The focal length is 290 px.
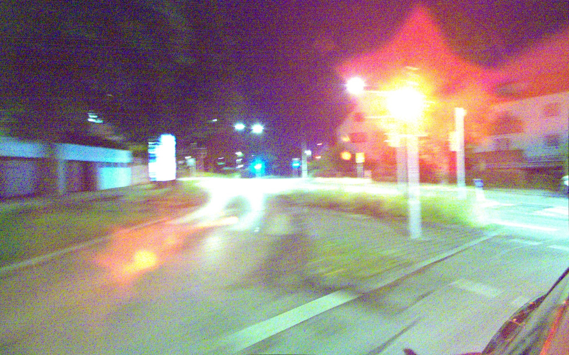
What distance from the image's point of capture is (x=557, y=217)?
979 centimetres

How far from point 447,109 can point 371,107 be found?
18194 millimetres

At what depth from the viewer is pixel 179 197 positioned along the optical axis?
13320mm

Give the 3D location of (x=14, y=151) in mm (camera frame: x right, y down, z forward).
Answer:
(-15178, -1249, 16742)

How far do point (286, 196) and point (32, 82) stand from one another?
10872 mm

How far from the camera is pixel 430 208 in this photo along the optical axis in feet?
29.2

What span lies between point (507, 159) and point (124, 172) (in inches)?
1451

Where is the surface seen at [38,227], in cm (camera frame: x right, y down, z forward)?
(-467, 99, 568)

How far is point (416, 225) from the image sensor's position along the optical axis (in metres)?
8.10

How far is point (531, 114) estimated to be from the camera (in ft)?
92.0

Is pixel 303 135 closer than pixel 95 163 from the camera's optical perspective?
No

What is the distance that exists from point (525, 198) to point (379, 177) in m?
17.0

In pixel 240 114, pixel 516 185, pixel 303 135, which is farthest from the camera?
pixel 303 135

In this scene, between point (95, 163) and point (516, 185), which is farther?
point (95, 163)

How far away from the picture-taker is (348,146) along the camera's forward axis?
4195 cm

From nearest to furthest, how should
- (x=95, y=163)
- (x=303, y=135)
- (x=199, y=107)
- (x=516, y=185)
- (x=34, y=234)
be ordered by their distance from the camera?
(x=34, y=234), (x=199, y=107), (x=516, y=185), (x=95, y=163), (x=303, y=135)

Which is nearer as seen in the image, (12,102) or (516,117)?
(12,102)

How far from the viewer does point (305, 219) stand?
8681 millimetres

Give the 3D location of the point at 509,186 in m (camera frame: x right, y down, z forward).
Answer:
(16.54, 0.89, 21.29)

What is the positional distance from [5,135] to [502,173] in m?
29.9

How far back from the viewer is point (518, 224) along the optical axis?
8.46m

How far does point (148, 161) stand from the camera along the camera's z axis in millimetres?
32289

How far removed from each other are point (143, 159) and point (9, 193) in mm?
12410
